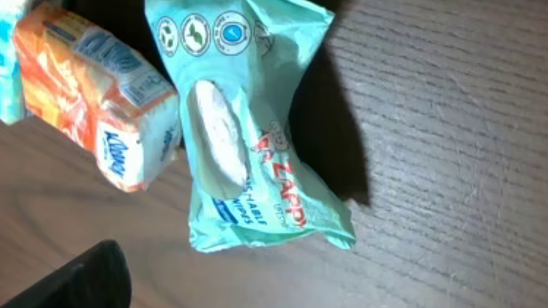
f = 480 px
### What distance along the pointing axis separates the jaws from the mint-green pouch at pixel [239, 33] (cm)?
7.7

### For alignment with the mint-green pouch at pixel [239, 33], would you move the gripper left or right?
left

